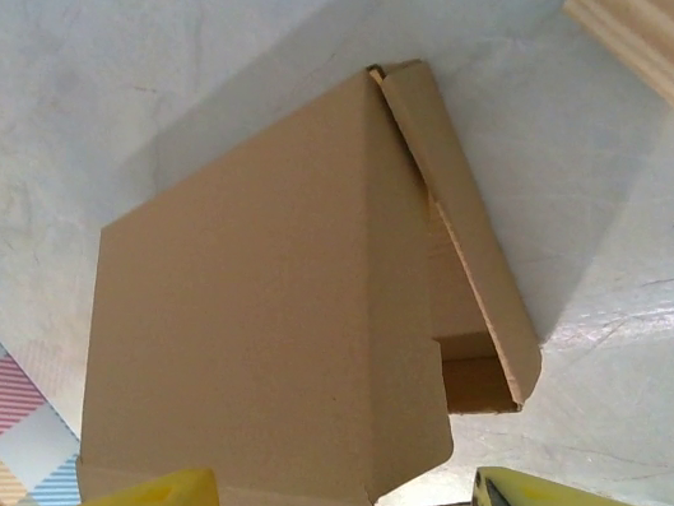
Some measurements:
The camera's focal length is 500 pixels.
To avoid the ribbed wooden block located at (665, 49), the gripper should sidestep left.
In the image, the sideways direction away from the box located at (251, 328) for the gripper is right.
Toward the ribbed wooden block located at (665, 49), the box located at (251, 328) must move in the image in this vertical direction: up.
